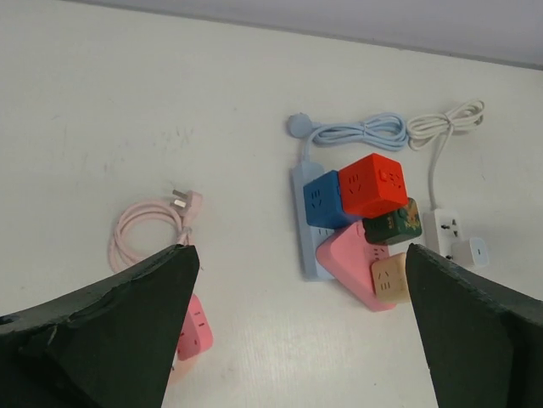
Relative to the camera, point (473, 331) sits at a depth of 3 in.
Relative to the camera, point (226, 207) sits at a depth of 21 in.
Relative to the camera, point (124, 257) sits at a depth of 19 in.
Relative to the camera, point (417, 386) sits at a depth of 20 in.
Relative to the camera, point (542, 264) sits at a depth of 24 in.
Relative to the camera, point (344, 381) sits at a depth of 19 in.
